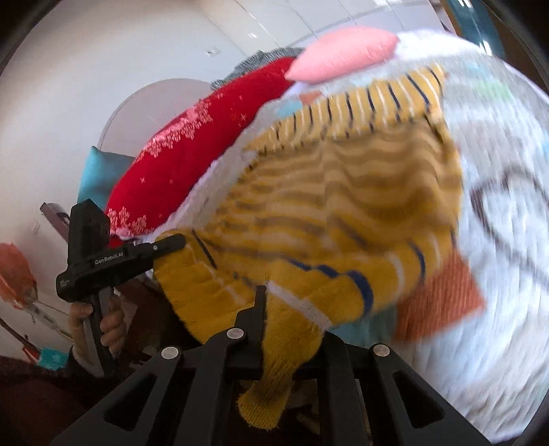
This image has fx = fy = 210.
Measure the point at (312, 67) to the point at (365, 214), straight line. In inches, please.

25.4 in

Can you estimate how far the point at (367, 236) is from the point at (125, 96)? In inches, please.

69.9 in

Could you tell me how far apart the point at (126, 198) and the point at (260, 189) really are? In inches, please.

19.1 in

Is the point at (367, 236) out past 12 in from the camera?

No

What's the depth of the point at (365, 214) in this frame? In inches, please.

6.7 in

